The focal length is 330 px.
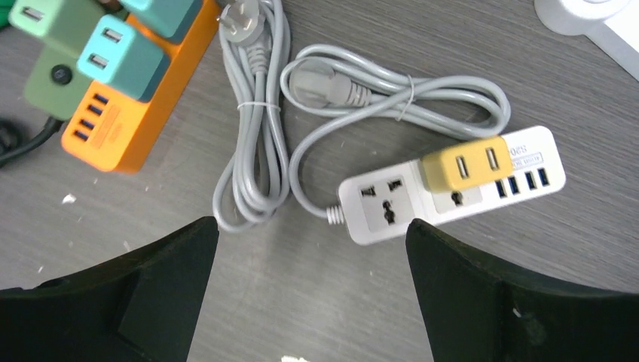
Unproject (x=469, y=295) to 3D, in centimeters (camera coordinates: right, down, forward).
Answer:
(4.2, 3.0, 8.8)

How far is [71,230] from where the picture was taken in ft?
0.887

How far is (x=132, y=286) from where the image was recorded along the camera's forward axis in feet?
0.268

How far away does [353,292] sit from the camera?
0.857ft

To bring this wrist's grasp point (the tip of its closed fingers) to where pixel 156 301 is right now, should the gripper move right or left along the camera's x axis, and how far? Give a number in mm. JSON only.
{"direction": "left", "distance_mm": 43}

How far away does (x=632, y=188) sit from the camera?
0.837ft

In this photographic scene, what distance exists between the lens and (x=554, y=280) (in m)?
0.078

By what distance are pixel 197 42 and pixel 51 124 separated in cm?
13.2

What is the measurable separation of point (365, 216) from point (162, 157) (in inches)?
6.80

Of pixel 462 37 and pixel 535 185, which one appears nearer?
pixel 535 185

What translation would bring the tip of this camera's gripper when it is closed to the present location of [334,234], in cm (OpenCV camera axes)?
(1.8, 2.2, 11.3)

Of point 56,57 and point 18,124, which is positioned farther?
point 18,124

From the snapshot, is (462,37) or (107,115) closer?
(107,115)

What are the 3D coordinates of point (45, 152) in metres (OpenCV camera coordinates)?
(-0.229, -0.027, 0.273)

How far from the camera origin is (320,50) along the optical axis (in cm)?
23.7

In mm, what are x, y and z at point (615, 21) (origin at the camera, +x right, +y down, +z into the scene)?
(223, -122, 241)

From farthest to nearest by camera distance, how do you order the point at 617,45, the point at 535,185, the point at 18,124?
1. the point at 18,124
2. the point at 617,45
3. the point at 535,185

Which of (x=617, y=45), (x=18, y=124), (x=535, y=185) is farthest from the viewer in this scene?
(x=18, y=124)

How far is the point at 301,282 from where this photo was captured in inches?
10.35

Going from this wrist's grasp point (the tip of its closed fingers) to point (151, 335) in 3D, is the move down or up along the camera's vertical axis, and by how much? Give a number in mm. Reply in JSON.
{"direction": "down", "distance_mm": 25}

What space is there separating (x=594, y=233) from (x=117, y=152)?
37.3 centimetres

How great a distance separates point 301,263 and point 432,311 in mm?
157

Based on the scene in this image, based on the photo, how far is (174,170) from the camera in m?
0.269

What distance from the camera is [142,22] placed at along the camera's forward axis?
0.209m

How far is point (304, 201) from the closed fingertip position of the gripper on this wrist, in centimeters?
9.9

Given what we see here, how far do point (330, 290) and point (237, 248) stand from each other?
0.082m

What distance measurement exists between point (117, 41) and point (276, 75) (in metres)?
0.103
